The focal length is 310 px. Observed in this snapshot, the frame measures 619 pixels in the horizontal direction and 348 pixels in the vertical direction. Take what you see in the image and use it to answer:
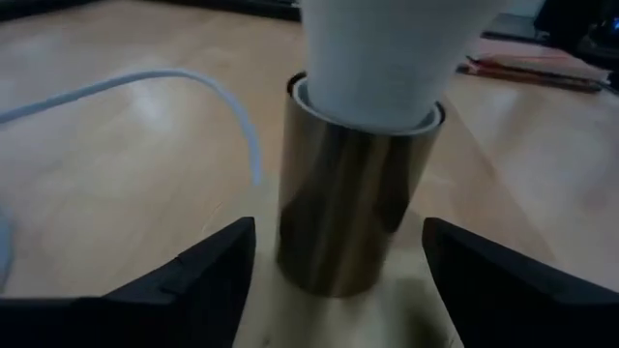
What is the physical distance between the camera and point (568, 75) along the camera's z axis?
0.377 metres

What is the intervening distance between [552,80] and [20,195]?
504mm

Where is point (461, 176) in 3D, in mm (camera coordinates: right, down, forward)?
(93, 0, 195)

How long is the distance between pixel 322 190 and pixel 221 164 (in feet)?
0.337

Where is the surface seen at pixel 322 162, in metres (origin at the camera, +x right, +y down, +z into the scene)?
(0.003, -0.004, 0.084)

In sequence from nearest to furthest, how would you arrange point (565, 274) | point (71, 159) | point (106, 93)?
point (565, 274) → point (71, 159) → point (106, 93)

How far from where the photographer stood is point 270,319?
0.362ft

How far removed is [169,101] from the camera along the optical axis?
0.744 ft

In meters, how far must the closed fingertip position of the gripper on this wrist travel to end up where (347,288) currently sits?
0.025

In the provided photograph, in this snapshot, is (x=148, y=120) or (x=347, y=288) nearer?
(x=347, y=288)

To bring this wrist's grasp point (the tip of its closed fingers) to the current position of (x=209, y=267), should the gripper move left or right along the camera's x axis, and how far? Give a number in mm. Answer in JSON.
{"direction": "left", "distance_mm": 33}

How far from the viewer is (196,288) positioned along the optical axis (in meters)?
0.064

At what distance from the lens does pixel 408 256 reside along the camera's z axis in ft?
0.460

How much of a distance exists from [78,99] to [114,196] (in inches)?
4.49

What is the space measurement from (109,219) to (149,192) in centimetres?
2.2

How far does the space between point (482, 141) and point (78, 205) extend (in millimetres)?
256

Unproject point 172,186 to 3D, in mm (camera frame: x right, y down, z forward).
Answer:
(-71, 5, 159)

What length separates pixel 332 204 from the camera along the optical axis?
92 millimetres

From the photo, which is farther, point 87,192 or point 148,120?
point 148,120

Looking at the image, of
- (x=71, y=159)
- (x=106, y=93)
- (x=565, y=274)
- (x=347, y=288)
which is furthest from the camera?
(x=106, y=93)

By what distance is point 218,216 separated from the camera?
147 millimetres

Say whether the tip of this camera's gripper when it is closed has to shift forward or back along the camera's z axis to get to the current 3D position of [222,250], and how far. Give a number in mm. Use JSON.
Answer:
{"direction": "back", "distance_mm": 32}

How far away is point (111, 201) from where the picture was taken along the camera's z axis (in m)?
0.146

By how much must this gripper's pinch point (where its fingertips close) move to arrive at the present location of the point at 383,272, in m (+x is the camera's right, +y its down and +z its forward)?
(0.020, 0.021, 0.022)

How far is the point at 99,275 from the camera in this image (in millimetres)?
117

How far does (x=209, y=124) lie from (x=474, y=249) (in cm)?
17.8

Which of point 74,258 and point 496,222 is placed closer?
point 74,258
